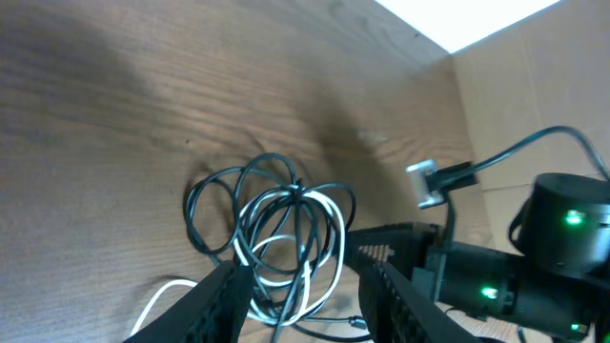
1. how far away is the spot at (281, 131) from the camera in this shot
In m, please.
About 0.377m
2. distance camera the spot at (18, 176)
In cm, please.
About 20.3cm
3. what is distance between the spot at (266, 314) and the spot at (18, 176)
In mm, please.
About 217mm
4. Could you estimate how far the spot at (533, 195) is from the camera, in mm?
About 220mm
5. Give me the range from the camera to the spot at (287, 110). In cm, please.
About 39.2cm
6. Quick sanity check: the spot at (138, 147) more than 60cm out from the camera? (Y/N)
N
